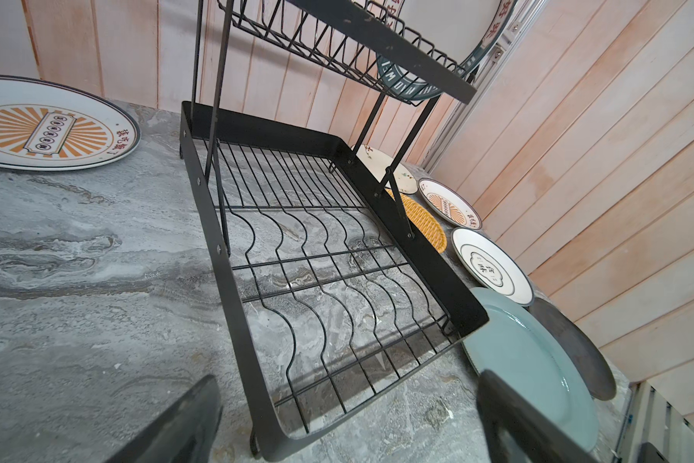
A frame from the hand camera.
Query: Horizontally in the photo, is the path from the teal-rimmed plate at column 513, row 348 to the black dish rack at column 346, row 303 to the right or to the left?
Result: left
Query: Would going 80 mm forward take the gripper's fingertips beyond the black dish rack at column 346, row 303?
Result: no
